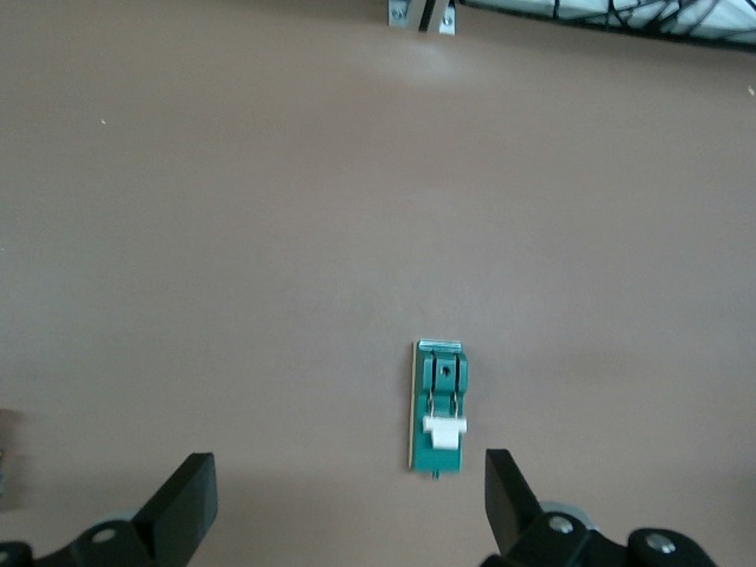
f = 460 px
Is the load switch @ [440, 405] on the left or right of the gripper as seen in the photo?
right
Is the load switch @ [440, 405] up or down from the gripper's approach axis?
down
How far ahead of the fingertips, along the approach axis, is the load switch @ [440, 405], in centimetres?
24.4
